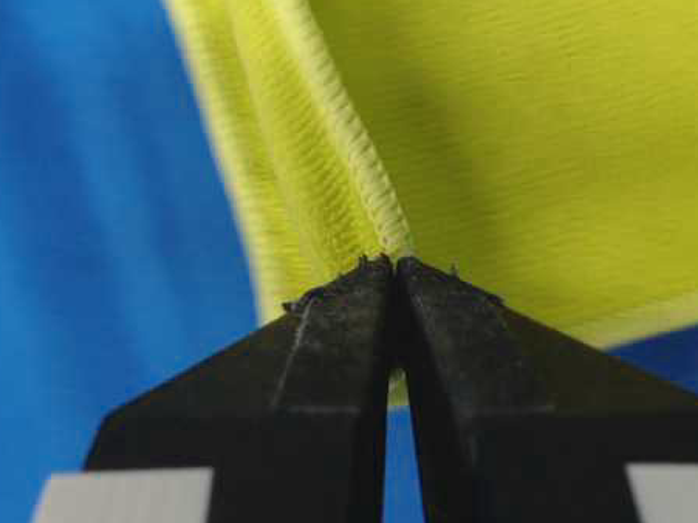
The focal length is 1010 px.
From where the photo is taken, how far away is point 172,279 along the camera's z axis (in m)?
0.22

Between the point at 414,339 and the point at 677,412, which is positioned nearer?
the point at 677,412

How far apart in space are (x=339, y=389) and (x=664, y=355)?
0.399 ft

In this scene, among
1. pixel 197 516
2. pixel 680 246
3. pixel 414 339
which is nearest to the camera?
pixel 197 516

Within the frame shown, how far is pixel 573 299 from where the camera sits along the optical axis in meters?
0.19

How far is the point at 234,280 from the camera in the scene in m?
0.22

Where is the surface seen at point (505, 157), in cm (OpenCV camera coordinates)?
(3.1, -2.1, 20.0)

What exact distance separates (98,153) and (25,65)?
28 mm

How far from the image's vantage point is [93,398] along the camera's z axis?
227mm

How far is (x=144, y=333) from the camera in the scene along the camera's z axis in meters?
0.23

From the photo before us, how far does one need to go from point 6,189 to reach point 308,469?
173 millimetres

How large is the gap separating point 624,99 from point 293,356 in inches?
4.62

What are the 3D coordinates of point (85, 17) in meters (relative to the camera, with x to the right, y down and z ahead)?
(-0.060, -0.055, 0.228)

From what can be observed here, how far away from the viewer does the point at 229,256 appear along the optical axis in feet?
0.72

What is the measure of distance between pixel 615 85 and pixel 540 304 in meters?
0.05

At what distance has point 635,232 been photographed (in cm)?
19.4

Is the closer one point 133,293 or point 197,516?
point 197,516

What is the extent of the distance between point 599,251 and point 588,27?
0.04 meters

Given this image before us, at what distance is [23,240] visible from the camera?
23.0 centimetres

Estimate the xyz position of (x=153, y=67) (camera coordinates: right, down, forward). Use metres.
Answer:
(-0.043, -0.043, 0.224)

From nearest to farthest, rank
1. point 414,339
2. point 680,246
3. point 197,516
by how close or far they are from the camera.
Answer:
point 197,516 → point 414,339 → point 680,246

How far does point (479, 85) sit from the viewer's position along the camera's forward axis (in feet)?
0.67

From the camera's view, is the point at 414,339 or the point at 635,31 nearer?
the point at 414,339
